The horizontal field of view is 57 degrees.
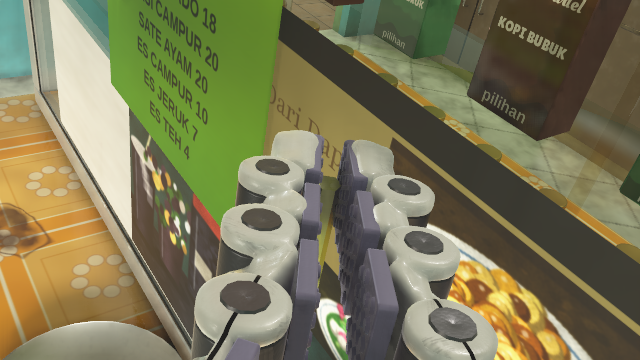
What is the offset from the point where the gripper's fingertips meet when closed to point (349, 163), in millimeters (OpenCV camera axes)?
(5, -10, 0)

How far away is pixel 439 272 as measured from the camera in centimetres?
11.0

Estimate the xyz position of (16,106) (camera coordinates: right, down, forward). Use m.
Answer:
(-0.487, -0.118, 0.956)

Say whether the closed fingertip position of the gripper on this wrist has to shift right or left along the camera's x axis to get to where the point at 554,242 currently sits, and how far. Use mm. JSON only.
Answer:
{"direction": "right", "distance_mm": 82}

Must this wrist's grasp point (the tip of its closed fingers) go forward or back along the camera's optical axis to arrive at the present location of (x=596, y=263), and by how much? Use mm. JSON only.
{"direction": "forward", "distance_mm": 52}

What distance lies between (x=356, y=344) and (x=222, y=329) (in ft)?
0.10

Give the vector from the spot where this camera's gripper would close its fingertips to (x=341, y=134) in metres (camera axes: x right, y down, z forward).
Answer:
(0.009, -0.029, 0.155)

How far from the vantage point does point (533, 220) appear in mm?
219

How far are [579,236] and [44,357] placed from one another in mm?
553

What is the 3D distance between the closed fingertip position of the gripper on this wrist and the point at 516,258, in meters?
0.11

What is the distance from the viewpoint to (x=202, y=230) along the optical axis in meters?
0.49

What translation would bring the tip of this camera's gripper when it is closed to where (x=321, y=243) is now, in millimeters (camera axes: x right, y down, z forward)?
(-2, 12, 16)

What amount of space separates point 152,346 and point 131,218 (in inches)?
5.65

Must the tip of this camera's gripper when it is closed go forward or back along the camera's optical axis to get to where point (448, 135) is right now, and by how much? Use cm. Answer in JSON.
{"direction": "forward", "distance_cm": 9.5}

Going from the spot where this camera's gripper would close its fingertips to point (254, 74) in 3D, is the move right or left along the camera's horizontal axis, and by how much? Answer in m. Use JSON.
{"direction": "left", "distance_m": 0.042}

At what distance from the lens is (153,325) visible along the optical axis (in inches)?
25.85

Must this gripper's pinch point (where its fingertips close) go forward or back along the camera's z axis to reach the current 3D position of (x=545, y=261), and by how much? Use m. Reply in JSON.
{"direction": "forward", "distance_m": 0.069}

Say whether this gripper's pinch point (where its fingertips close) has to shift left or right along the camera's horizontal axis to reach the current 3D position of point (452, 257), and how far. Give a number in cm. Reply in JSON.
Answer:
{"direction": "right", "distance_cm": 2.3}

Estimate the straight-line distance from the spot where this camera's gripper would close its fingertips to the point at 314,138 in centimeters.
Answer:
1.8

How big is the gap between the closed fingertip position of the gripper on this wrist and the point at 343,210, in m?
0.005
